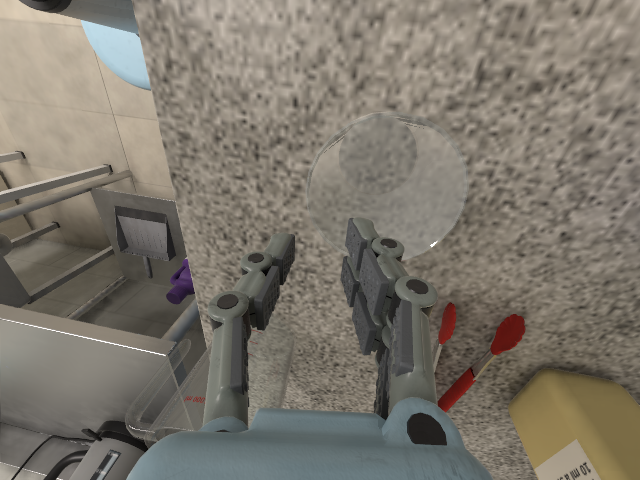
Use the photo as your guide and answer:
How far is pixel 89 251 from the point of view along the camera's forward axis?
155.5cm

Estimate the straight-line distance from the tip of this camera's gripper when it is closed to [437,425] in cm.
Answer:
10.1

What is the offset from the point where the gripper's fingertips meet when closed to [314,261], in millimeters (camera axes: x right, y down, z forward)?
(-6, 15, 134)

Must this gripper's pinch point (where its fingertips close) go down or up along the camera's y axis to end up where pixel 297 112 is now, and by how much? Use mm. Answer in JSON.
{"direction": "up", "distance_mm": 114}

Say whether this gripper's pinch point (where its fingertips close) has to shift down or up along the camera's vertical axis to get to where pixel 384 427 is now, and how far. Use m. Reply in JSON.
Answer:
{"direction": "down", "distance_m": 0.030}

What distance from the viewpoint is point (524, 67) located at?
0.17 meters

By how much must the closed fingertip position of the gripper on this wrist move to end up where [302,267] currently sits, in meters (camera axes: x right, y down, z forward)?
(-0.019, 0.022, 0.141)

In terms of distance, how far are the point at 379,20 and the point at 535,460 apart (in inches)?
17.85

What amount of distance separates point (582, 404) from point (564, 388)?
1.7 cm

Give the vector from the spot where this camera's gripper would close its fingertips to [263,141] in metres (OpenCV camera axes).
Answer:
(-0.050, -0.096, 0.077)

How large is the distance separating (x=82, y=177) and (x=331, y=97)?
1444 millimetres

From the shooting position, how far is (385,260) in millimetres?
106

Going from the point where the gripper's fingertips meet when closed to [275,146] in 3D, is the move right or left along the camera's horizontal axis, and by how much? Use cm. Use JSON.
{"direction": "left", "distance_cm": 3.9}

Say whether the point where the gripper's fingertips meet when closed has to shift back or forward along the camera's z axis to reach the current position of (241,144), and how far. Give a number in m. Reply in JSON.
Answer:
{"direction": "forward", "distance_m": 0.082}

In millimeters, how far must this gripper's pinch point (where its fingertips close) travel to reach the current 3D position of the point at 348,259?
18

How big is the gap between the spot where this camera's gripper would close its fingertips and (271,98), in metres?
0.14

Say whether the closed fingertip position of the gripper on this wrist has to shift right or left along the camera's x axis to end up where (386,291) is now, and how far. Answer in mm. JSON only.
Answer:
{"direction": "right", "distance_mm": 26}

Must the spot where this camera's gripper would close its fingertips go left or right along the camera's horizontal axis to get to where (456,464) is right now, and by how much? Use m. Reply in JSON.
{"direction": "right", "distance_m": 0.025}

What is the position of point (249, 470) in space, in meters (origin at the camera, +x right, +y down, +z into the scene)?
(-0.012, 0.039, 0.042)

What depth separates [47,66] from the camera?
3.496 feet
